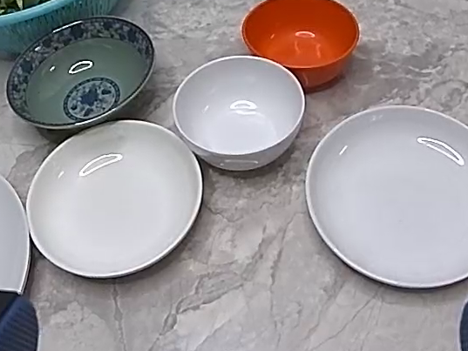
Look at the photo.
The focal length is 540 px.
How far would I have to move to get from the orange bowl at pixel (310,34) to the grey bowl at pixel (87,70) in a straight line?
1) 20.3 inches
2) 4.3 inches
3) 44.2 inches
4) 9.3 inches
4
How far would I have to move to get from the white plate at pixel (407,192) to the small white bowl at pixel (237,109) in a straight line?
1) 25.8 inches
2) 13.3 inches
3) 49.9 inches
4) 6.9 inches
4
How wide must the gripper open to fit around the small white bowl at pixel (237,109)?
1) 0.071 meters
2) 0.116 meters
2
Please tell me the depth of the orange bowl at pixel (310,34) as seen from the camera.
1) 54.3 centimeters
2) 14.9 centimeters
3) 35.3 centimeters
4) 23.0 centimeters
1
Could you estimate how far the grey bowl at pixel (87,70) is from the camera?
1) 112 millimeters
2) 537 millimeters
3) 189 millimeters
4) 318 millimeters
2
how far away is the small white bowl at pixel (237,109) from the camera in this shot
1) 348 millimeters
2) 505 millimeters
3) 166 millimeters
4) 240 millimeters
2
